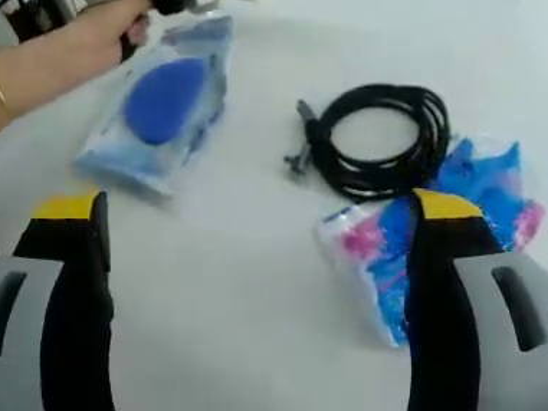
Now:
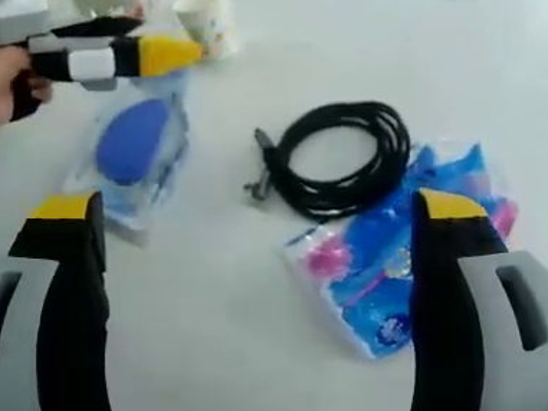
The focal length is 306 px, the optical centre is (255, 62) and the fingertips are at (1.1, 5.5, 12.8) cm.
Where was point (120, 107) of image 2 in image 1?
[154, 63]
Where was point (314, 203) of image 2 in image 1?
[352, 182]
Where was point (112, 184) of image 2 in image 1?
[140, 143]
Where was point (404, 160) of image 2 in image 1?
[444, 150]
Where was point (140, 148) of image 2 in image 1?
[172, 108]
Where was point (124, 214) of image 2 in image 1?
[150, 176]
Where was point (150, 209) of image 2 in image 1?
[179, 172]
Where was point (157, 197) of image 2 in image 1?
[188, 161]
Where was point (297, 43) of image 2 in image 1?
[342, 20]
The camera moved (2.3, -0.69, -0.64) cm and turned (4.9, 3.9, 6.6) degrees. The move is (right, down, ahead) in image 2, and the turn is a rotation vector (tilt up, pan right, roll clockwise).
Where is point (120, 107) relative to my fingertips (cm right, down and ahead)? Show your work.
Match in image 1: (154, 63)
Lens distortion: too large to triangulate
Depth by eye ≈ 33.5 cm
Right of the camera ≈ -16.0 cm
Down from the camera ≈ 5.2 cm
Offset = (right, down, depth) - fingertips = (-16.0, 5.2, 33.5) - (1.1, 5.5, 12.8) = (-17.1, -0.3, 20.7) cm
Between the fingers? no
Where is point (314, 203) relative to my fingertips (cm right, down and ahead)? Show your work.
Match in image 1: (352, 182)
Lens distortion: too large to triangulate
Depth by eye ≈ 19.2 cm
Right of the camera ≈ 4.1 cm
Down from the camera ≈ 9.7 cm
Offset = (right, down, depth) - fingertips = (4.1, 9.7, 19.2) - (1.1, 5.5, 12.8) = (3.0, 4.2, 6.4) cm
Between the fingers? no
